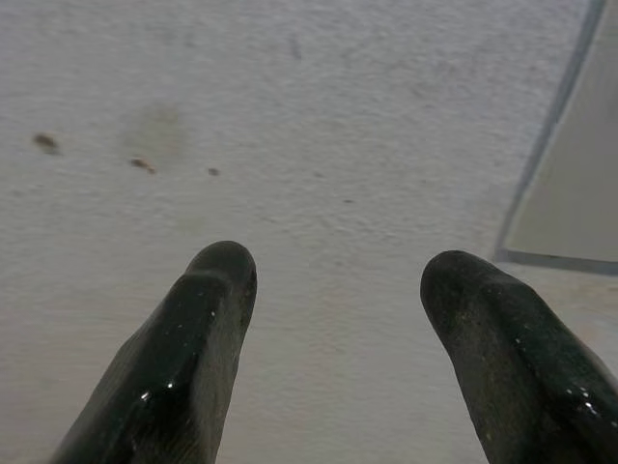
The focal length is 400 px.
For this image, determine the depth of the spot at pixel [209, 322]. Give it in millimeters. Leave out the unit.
66

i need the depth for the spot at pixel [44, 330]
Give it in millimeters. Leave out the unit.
192

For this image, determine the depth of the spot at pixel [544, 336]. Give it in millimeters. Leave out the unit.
63

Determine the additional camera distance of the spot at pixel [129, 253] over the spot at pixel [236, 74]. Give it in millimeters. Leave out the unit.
35

